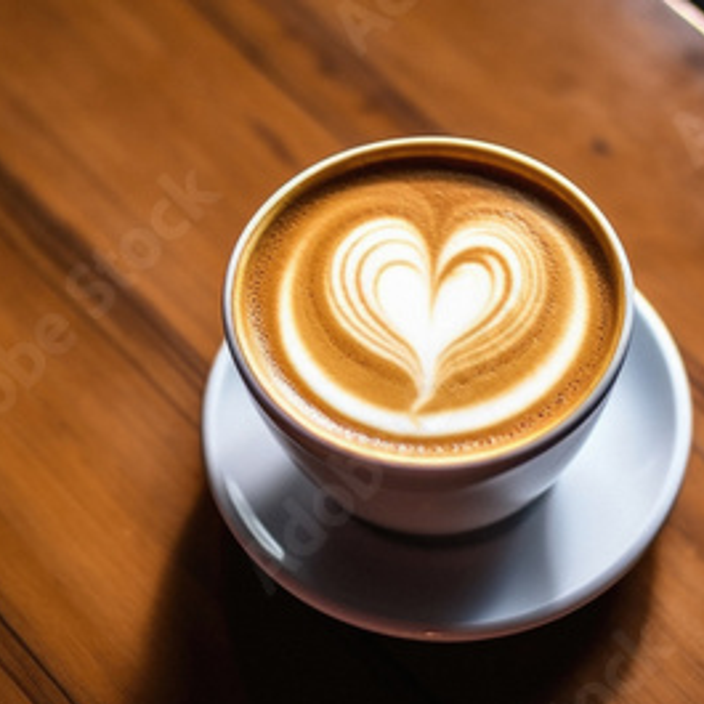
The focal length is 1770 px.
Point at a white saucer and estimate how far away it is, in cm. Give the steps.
Position in the image: (466, 564)
Edges: (243, 543), (678, 484)
Apparent size = sqrt((678 - 243)^2 + (543 - 484)^2) = 439 px
Real size ≈ 11.5 cm
Distance from the camera = focal length * real size / apparent size = 1770 * 11.5 / 439 = 46.4 cm
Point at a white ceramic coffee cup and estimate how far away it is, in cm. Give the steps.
Position in the image: (442, 479)
Edges: (426, 532), (458, 139)
Apparent size = sqrt((458 - 426)^2 + (532 - 139)^2) = 394 px
Real size ≈ 9.6 cm
Distance from the camera = focal length * real size / apparent size = 1770 * 9.6 / 394 = 43.1 cm
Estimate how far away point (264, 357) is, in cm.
44.0
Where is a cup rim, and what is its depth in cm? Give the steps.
Position in the image: (498, 163)
Edges: (227, 317), (630, 280)
Apparent size = sqrt((630 - 227)^2 + (317 - 280)^2) = 405 px
Real size ≈ 10.4 cm
Distance from the camera = focal length * real size / apparent size = 1770 * 10.4 / 405 = 45.5 cm
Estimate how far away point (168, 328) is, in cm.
50.7
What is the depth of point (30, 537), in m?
0.48
